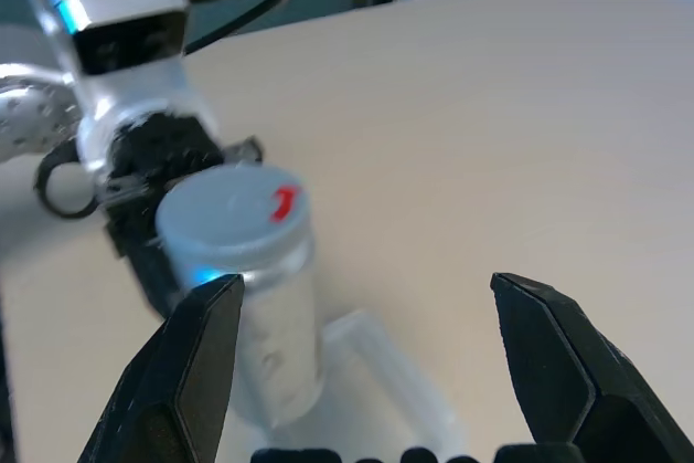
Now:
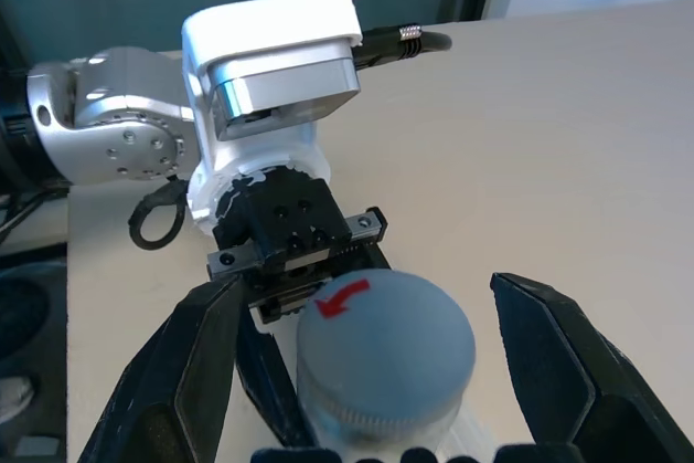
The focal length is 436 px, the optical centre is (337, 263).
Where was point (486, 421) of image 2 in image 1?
[413, 348]
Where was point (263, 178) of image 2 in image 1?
[142, 122]
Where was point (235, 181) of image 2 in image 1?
[119, 128]
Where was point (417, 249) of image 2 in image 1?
[340, 211]
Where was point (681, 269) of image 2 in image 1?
[579, 196]
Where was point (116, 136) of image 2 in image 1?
[2, 106]
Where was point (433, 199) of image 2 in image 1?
[352, 167]
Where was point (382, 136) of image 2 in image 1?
[300, 118]
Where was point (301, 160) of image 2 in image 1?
[179, 107]
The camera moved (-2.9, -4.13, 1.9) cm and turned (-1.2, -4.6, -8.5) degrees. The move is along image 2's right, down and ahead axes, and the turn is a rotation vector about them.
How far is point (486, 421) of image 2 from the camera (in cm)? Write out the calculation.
Same point in image 1: (413, 348)
Lens distortion: small
Corrected for the turn = (413, 348) rotated by (1.2, 4.6, 8.5) degrees = (436, 353)
Parallax in y = 353 - 421 = -68 px
Pixels from centre = 353 - 263 = 90 px
Depth = (focal length * move down - pixels from centre * move ahead) / parallax = (436 * (-4.13) - 90 * 1.9) / (-68) = (-1800.68 - 171) / (-68) = -1971.68 / (-68) = 29.0 cm
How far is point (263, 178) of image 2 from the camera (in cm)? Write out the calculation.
Same point in image 1: (142, 122)
Lens distortion: small
Corrected for the turn = (142, 122) rotated by (1.2, 4.6, 8.5) degrees = (204, 92)
Parallax in y = 92 - 178 = -86 px
Pixels from centre = 92 - 263 = -171 px
Depth = (focal length * move down - pixels from centre * move ahead) / parallax = (436 * (-4.13) - (-171) * 1.9) / (-86) = (-1800.68 - (-324.9)) / (-86) = -1475.78 / (-86) = 17.2 cm
